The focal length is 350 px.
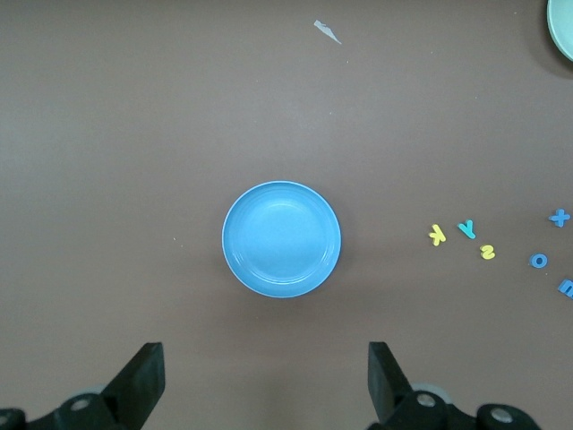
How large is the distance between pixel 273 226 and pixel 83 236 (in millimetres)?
342

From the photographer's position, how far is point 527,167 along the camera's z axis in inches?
22.36

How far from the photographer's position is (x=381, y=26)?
0.55 meters

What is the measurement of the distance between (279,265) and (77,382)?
1.480 ft

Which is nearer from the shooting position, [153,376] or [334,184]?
[153,376]

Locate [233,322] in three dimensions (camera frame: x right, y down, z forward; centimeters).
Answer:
(-10.1, 18.7, 62.4)

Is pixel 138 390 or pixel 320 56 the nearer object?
pixel 138 390

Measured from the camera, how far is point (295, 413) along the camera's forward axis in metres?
0.64

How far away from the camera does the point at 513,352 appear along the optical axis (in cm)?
60.7

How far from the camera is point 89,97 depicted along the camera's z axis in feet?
1.92

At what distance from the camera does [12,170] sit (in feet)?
1.99

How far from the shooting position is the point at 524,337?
603mm

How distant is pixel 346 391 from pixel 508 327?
309mm

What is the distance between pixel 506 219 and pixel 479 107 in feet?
0.63

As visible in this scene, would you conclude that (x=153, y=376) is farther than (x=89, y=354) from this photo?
No

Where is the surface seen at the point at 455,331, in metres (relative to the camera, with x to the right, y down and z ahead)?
(0.293, 0.198, 0.607)

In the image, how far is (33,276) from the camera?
2.065 ft

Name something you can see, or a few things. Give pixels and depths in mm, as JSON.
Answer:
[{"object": "blue plate", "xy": [281, 239], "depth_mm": 596}]
